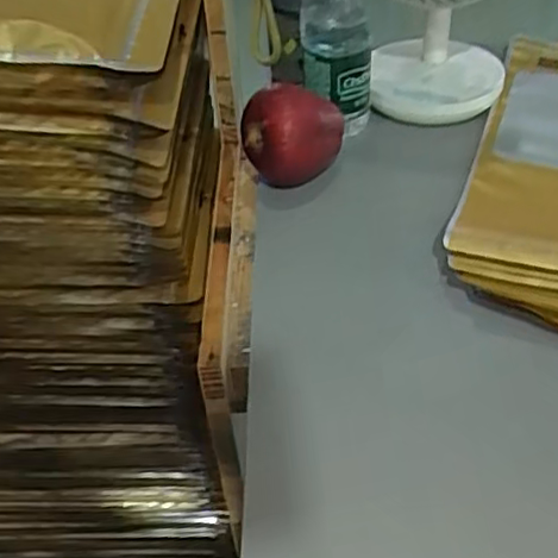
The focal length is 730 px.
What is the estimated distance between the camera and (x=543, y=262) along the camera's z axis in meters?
0.48

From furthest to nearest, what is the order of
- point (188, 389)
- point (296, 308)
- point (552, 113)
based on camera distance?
point (552, 113) > point (188, 389) > point (296, 308)

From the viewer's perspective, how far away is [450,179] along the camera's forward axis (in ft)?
1.96

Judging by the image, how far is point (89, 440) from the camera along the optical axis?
62.4cm

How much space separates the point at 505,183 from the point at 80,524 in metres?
0.51

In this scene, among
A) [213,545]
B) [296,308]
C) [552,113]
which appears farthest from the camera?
[213,545]

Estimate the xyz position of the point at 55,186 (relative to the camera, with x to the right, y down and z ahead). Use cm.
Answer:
(-13.9, -5.8, 46.2)

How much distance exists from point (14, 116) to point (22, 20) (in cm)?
5.3

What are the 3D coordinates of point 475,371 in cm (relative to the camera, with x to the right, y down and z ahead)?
(13.3, 6.3, 49.1)

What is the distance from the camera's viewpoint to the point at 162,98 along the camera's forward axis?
44.4 centimetres

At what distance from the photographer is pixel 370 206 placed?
57.9 cm

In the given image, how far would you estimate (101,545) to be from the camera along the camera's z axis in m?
0.75

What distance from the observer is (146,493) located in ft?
2.21

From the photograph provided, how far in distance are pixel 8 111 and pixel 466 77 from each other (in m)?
0.43

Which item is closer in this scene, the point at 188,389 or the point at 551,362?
the point at 551,362

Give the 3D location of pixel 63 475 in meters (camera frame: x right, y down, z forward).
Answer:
(-0.190, 0.174, 0.652)

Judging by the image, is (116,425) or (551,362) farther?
(116,425)

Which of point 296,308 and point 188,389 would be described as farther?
point 188,389

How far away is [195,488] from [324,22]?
42.6 cm

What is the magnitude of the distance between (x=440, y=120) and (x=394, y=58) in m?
0.10

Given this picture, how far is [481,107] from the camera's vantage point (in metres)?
0.67

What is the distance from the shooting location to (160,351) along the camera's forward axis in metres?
0.56

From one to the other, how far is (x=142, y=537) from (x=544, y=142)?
1.765 ft
